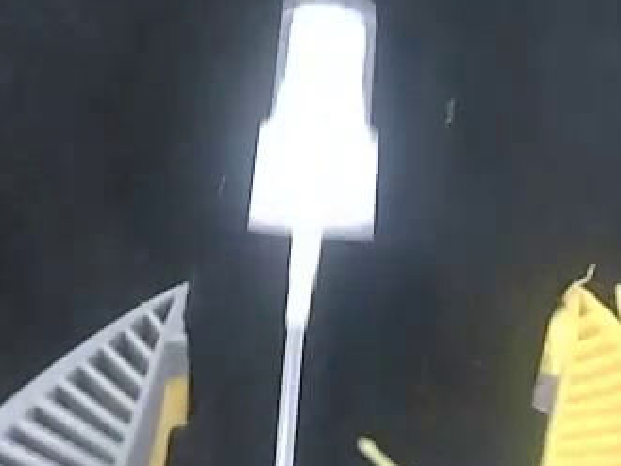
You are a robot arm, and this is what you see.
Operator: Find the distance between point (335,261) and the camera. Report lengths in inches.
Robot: 7.1 inches
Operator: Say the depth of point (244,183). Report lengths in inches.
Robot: 7.1 inches
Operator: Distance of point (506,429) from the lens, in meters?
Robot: 0.182 meters
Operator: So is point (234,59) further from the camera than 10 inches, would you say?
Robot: No
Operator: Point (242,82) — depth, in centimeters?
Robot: 18.0 centimeters
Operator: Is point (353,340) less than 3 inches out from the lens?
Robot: No
